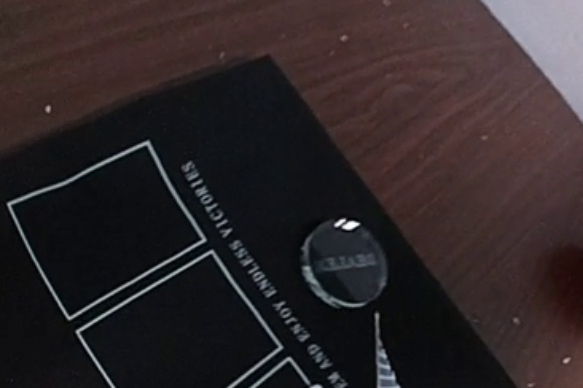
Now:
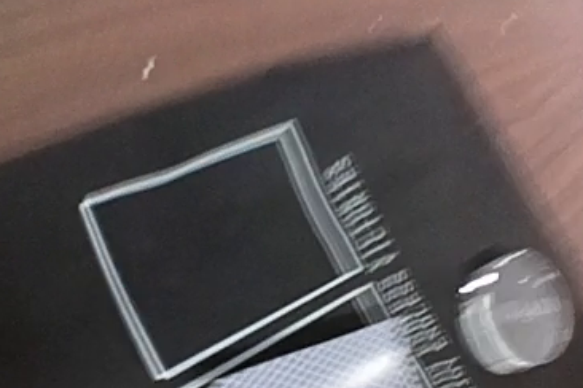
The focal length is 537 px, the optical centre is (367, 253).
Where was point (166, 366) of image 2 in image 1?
[71, 311]
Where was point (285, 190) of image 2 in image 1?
[148, 186]
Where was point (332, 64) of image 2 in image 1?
[182, 91]
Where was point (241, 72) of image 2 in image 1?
[116, 104]
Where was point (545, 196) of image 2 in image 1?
[370, 175]
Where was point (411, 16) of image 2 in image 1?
[254, 43]
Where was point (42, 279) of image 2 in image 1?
out of view
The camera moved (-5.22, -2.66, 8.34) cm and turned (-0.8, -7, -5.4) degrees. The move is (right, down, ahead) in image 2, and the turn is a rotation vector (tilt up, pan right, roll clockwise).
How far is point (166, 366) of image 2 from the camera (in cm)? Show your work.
Same point in image 1: (71, 311)
Lens distortion: too large to triangulate
Depth by eye ≈ 17.6 cm
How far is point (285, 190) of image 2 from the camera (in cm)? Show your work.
Same point in image 1: (148, 186)
Lens distortion: too large to triangulate
Depth by eye ≈ 22.2 cm
